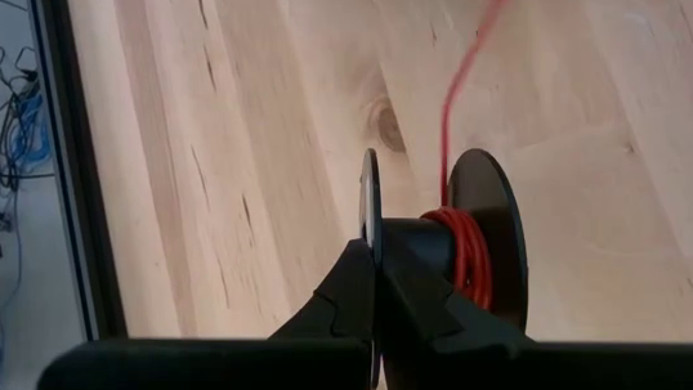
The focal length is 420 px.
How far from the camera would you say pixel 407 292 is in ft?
0.240

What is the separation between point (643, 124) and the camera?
0.522 feet

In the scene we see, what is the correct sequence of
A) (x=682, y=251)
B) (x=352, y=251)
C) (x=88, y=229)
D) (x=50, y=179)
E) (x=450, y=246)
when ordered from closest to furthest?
1. (x=352, y=251)
2. (x=450, y=246)
3. (x=682, y=251)
4. (x=88, y=229)
5. (x=50, y=179)

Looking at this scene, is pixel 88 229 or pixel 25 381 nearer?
pixel 88 229

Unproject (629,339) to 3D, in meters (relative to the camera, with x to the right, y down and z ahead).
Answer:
(0.108, 0.055, 0.162)

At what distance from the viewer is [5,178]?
1727 mm

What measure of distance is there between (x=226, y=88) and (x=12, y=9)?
6.930ft

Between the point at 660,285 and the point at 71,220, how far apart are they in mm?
336

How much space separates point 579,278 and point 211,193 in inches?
7.79

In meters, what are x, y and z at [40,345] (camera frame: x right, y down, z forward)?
(-1.226, 0.604, 1.639)

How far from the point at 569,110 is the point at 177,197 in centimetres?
22.5

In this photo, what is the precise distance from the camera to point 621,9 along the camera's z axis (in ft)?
0.530

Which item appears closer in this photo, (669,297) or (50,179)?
(669,297)

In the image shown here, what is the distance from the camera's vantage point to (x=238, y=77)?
24.4cm

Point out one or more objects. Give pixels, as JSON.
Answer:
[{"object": "reel", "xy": [438, 258]}]

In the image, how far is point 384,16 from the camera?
0.669 feet

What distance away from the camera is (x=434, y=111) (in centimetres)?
19.4

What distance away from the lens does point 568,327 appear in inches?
6.73
